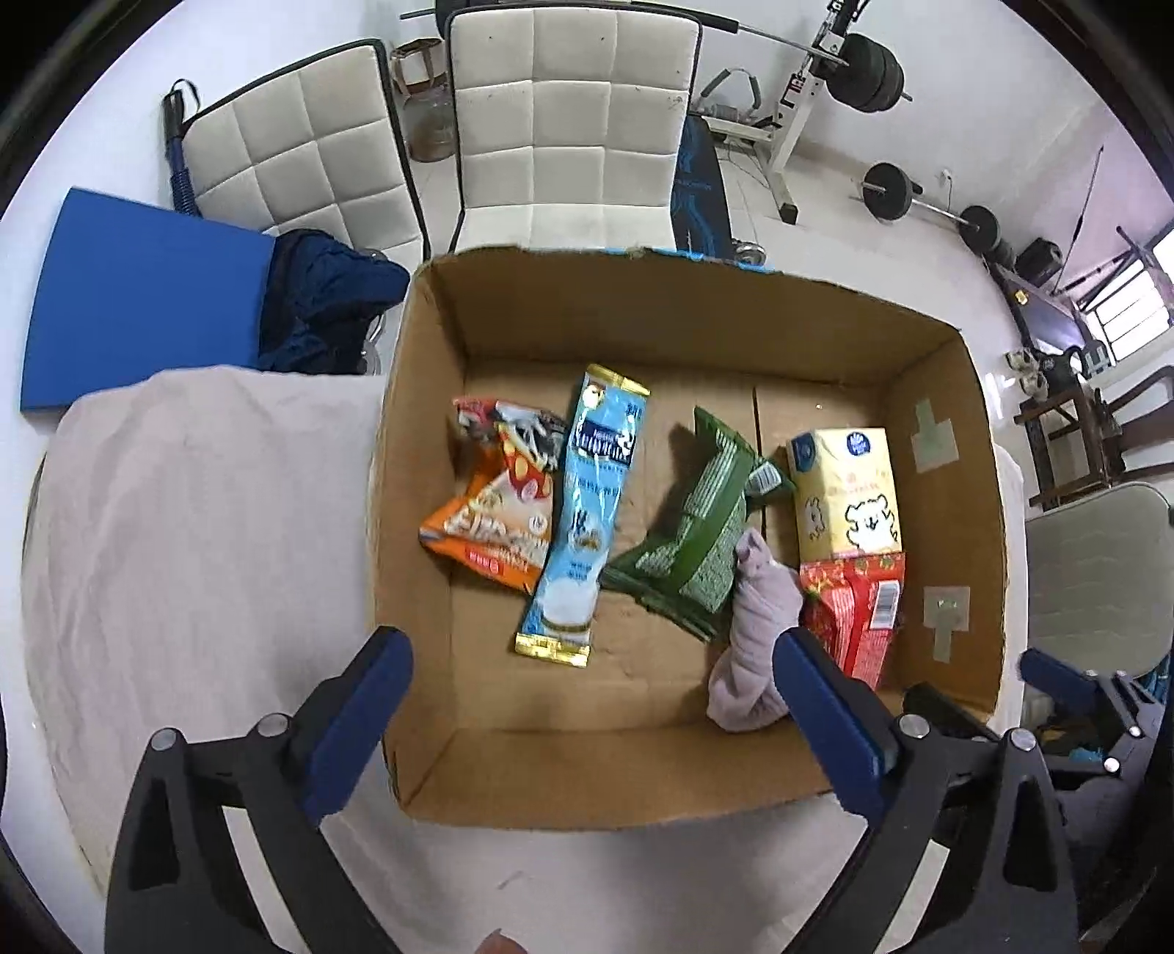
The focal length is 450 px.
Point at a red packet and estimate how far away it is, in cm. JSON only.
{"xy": [858, 609], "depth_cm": 20.6}
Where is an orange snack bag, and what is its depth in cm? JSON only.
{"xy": [487, 514], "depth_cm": 20.1}
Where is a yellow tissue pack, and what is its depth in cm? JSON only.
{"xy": [847, 492], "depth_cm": 22.0}
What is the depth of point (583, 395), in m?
0.244
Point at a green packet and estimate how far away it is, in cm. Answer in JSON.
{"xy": [698, 529], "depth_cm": 21.9}
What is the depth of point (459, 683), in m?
0.227
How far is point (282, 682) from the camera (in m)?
0.211
